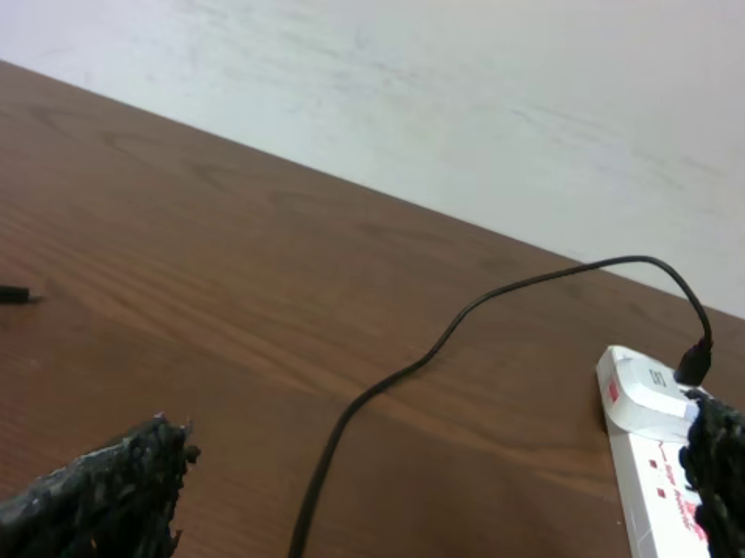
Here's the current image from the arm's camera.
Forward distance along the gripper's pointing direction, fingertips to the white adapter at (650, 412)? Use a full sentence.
In the pointing direction, the distance still to close between the jaws and the white adapter at (650, 412) is 18.7cm.
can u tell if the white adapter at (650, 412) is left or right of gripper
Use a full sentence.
The side of the gripper that the white adapter at (650, 412) is on is the right.
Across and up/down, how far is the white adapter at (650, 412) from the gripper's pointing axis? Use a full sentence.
Aligning the claw with the white adapter at (650, 412) in the end effector's frame takes 14.6cm right and 14.4cm down.
